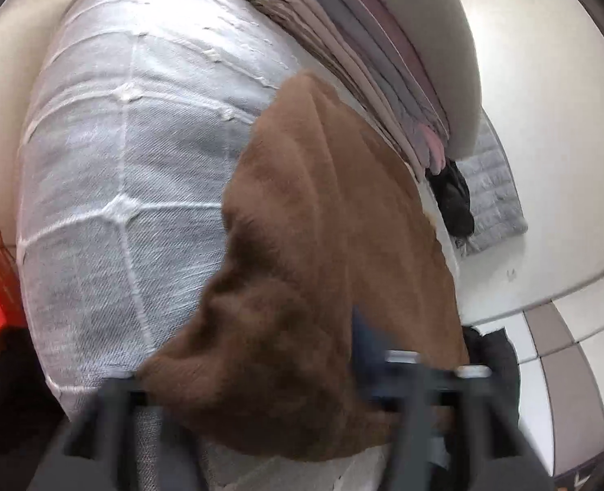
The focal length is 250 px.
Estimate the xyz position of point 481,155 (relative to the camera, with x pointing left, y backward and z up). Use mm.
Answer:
(-1467, -1555, 723)

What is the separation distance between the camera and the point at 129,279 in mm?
90

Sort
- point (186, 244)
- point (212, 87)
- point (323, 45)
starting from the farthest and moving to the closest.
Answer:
point (323, 45) → point (212, 87) → point (186, 244)

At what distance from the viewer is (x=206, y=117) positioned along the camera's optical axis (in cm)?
15.0

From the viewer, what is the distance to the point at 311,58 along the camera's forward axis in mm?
452

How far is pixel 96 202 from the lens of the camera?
0.277 feet

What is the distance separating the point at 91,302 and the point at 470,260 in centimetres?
232.7

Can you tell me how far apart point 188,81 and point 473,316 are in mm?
2519

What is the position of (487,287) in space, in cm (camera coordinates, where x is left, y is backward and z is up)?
(-165.0, -175.8, -36.8)

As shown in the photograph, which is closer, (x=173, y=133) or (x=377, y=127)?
(x=173, y=133)

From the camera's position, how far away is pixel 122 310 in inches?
3.31

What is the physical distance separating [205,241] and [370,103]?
66.1cm

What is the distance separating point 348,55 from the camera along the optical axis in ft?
1.565

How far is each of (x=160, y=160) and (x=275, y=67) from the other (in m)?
0.268

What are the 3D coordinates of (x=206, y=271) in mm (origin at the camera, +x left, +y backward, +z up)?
(50, -124, -14)

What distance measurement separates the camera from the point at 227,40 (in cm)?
20.6

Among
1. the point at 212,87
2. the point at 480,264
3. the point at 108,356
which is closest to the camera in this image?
the point at 108,356

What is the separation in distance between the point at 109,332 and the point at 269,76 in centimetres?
30.9

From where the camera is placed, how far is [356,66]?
50.2 cm

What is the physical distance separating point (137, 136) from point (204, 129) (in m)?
0.051

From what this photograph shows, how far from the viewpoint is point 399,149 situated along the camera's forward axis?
74.5cm

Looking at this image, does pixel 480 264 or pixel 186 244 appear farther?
pixel 480 264
